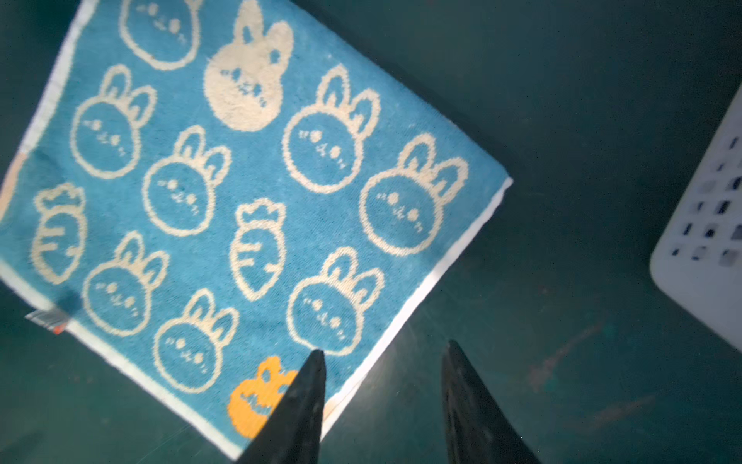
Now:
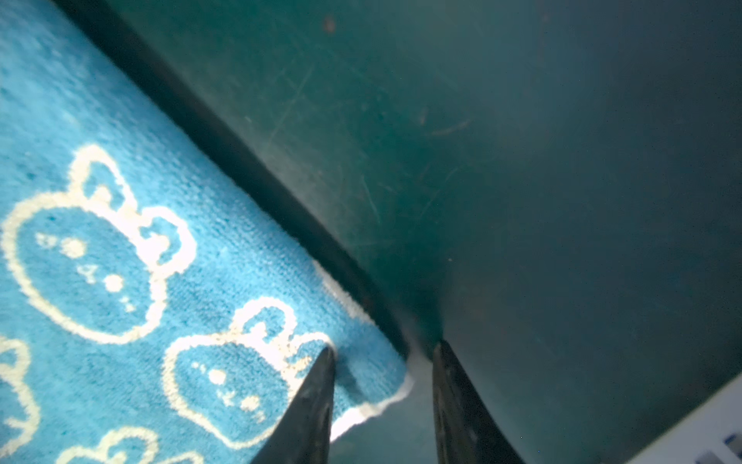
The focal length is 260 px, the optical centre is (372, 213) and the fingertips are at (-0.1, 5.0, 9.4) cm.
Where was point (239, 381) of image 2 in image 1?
[405, 199]
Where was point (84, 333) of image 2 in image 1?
[317, 188]
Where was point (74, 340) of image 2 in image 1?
[311, 194]
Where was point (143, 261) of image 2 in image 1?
[350, 133]
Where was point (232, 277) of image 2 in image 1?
[401, 130]
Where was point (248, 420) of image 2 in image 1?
[412, 229]
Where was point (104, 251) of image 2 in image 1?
[331, 133]
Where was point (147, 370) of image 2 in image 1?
[351, 205]
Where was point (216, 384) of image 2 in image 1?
[392, 203]
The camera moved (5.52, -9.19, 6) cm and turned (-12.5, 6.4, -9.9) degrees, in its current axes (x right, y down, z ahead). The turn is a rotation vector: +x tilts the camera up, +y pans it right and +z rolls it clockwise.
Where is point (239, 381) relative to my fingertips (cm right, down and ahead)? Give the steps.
Match in image 1: (405, 199)
Lens distortion: small
Corrected for the turn = (405, 199) rotated by (12.5, -6.4, 9.9) degrees = (383, 145)
Shift in y = 145 - 381 = -236 px
Pixels from centre = 145 - 213 = -68 px
Depth = (focal length * move down - pixels from centre * move ahead) / shift = (260 * (-9.19) - (-68) * 6) / (-236) = (-2389.4 - (-408)) / (-236) = -1981.4 / (-236) = 8.4 cm
Right of the camera ~ -4.3 cm
Down from the camera ~ 5.1 cm
Offset = (right, down, depth) - fingertips = (-4.3, 5.1, 8.4) - (-0.1, 5.0, 9.4) = (-4.2, 0.1, -1.0) cm
If I closed now, would that point be between the fingertips? maybe
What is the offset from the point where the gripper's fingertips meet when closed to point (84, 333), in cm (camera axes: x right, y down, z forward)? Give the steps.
Match in image 1: (317, 188)
Lens distortion: small
Corrected for the turn = (317, 188) rotated by (12.5, -6.4, 9.9) degrees = (293, 114)
Shift in y = 114 - 333 = -219 px
Pixels from centre = 114 - 213 = -99 px
Depth = (focal length * move down - pixels from centre * move ahead) / shift = (260 * (-9.19) - (-99) * 6) / (-219) = (-2389.4 - (-594)) / (-219) = -1795.4 / (-219) = 8.2 cm
Right of the camera ~ -9.1 cm
Down from the camera ~ 3.6 cm
Offset = (right, down, depth) - fingertips = (-9.1, 3.6, 8.2) - (-0.1, 5.0, 9.4) = (-9.0, -1.4, -1.2) cm
If I closed now, would that point be between the fingertips? no
